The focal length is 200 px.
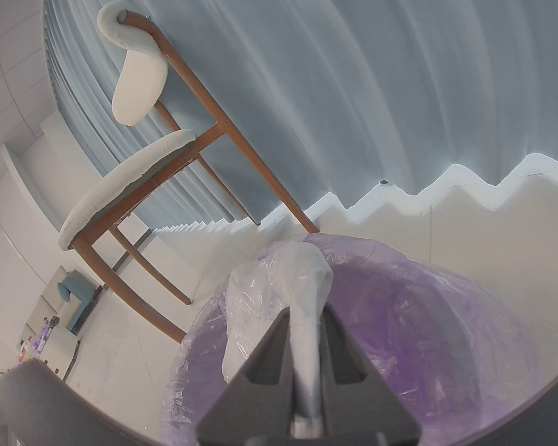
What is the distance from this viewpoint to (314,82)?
0.361 meters

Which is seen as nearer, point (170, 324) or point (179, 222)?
point (170, 324)

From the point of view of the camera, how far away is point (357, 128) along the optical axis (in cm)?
41.9

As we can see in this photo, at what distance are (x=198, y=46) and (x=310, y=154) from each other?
16.95 inches

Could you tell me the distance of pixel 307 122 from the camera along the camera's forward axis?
1.340ft

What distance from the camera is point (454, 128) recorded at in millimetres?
291

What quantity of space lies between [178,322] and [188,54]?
33.20 inches

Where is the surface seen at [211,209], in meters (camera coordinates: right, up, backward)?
(-0.360, 0.070, -1.026)

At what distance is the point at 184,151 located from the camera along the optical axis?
16.76 inches

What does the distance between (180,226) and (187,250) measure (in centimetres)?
67.5

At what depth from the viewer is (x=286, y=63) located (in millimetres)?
338

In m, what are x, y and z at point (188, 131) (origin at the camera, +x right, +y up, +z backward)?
(-0.210, 0.202, -0.407)

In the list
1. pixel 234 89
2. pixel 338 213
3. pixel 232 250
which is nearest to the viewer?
pixel 234 89

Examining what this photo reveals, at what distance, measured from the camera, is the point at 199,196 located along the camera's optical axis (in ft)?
3.217

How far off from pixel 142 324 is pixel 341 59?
108.9 centimetres

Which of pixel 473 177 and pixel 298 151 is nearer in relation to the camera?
pixel 473 177

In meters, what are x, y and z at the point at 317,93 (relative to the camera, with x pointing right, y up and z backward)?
(0.079, 0.284, -0.374)

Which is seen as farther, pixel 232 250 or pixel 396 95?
pixel 232 250

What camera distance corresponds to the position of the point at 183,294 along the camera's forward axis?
71.1 centimetres

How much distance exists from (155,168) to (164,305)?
687 mm

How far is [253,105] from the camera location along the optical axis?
491mm

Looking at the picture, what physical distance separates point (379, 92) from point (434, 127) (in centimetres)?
16.0

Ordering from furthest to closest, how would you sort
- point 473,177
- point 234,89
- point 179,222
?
point 179,222 > point 234,89 > point 473,177
